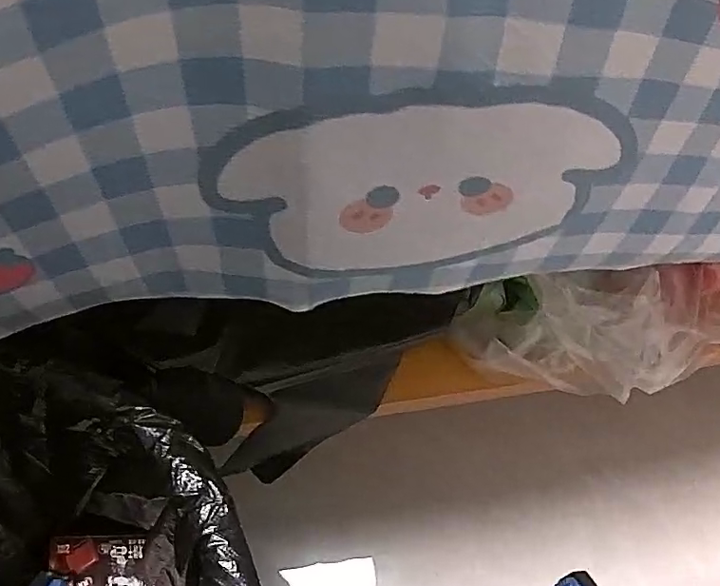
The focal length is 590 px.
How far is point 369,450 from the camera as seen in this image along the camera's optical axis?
48.1 centimetres

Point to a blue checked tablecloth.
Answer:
(114,85)

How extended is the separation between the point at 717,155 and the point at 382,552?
0.38 meters

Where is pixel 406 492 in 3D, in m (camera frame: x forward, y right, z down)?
(0.463, 0.040, 0.163)

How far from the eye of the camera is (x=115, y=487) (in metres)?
0.25

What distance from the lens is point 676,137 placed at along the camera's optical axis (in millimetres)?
161

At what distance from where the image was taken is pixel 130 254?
0.591 feet

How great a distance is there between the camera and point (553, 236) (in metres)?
0.20

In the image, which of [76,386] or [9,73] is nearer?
[9,73]

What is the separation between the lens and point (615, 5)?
11.9 centimetres

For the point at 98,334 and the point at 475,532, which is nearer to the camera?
the point at 98,334

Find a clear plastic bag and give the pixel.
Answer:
[608, 342]

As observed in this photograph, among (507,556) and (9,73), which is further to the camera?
(507,556)

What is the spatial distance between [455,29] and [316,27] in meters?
0.03

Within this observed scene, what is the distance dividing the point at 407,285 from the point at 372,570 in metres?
0.30

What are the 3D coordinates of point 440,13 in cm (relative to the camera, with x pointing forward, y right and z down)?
(11.8, 1.8, -6.2)

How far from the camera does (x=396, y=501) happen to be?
1.504 ft

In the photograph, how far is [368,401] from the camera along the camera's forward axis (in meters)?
0.33

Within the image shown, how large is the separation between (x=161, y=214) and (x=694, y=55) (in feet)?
0.52
